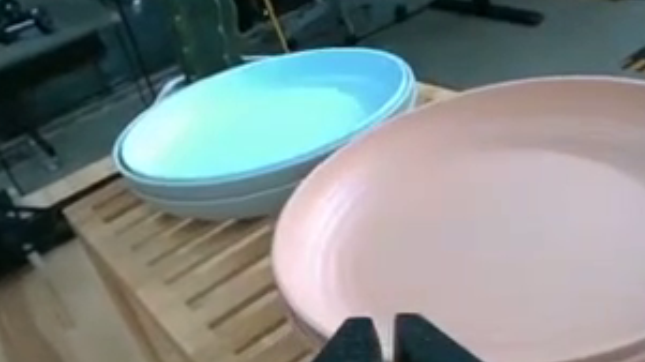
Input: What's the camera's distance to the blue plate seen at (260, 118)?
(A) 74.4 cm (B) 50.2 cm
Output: B
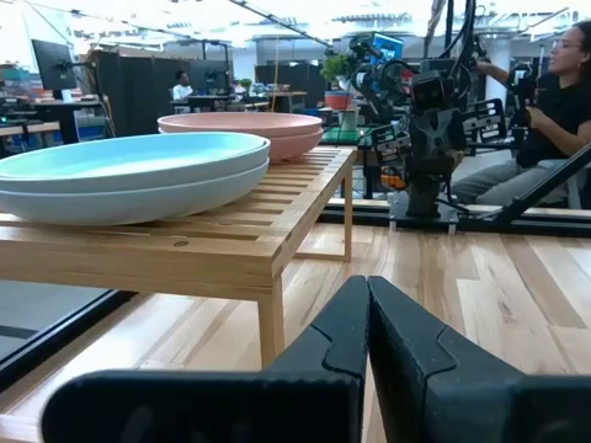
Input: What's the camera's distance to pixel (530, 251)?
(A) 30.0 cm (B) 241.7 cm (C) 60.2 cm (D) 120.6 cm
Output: C
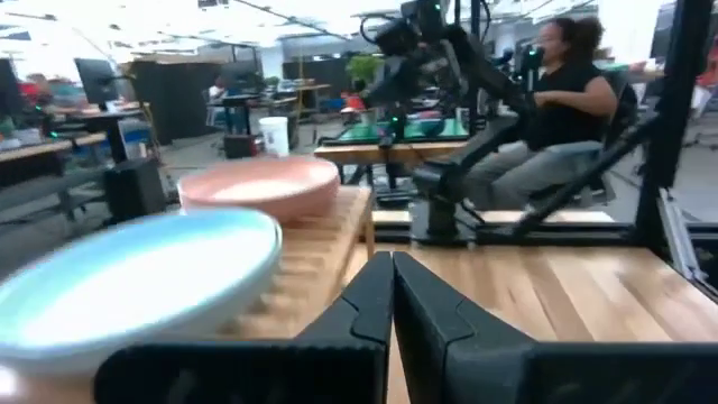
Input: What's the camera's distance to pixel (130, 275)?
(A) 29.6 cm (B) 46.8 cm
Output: A
